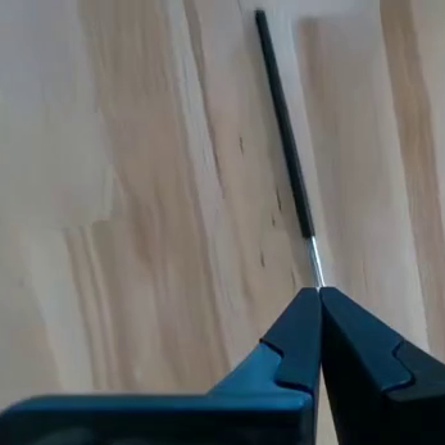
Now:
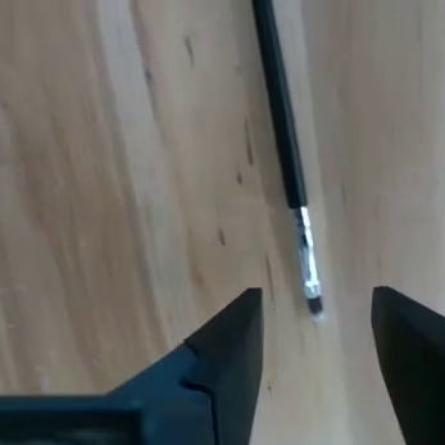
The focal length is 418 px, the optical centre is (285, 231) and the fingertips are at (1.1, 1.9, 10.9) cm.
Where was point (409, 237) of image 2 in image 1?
[382, 252]
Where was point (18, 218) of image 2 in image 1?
[128, 253]
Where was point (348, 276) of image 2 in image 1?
[345, 281]
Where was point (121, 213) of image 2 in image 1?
[196, 246]
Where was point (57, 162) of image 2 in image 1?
[155, 213]
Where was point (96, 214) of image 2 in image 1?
[180, 247]
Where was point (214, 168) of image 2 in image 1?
[257, 215]
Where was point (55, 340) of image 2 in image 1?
[147, 340]
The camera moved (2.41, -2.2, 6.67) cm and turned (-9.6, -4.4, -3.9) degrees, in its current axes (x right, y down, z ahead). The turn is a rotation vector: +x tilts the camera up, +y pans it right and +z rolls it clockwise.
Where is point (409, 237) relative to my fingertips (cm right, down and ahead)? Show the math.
Same point in image 1: (382, 252)
Lens distortion: small
Without the rotation = (382, 252) rotated by (9.6, 4.4, 3.9) degrees = (418, 189)
Parallax in y = 189 - 237 = -48 px
Pixels from centre = 189 - 231 = -42 px
Depth = (focal length · move down - pixels from centre · move ahead) / parallax = (418 · (-2.2) - (-42) · 6.67) / (-48) = (-919.6 - (-280.14)) / (-48) = -639.46 / (-48) = 13.3 cm
Right of the camera = (x - centre x) · depth / focal length = (409 - 285) · 13.3 / 418 = 3.9 cm
Down from the camera = (y - centre y) · depth / focal length = (237 - 231) · 13.3 / 418 = 0.2 cm
From the fingertips = (right, down, depth) - fingertips = (3.9, 0.2, 13.3) - (1.1, 1.9, 10.9) = (2.8, -1.7, 2.4) cm
Between the fingers? no
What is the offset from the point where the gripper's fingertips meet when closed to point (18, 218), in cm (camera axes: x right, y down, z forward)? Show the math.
Same point in image 1: (128, 253)
Lens distortion: small
Without the rotation = (128, 253) rotated by (9.6, 4.4, 3.9) degrees = (164, 174)
Parallax in x = 164 - 18 = 146 px
Pixels from centre = 164 - 285 = -121 px
Depth = (focal length · move right - pixels from centre · move ahead) / parallax = (418 · 2.41 - (-121) · 6.67) / 146 = (1007.38 - (-807.07)) / 146 = 1814.45 / 146 = 12.4 cm
Right of the camera = (x - centre x) · depth / focal length = (18 - 285) · 12.4 / 418 = -7.9 cm
Down from the camera = (y - centre y) · depth / focal length = (218 - 231) · 12.4 / 418 = -0.4 cm
From the fingertips = (right, down, depth) - fingertips = (-7.9, -0.4, 12.4) - (1.1, 1.9, 10.9) = (-9.0, -2.3, 1.5) cm
Between the fingers? no
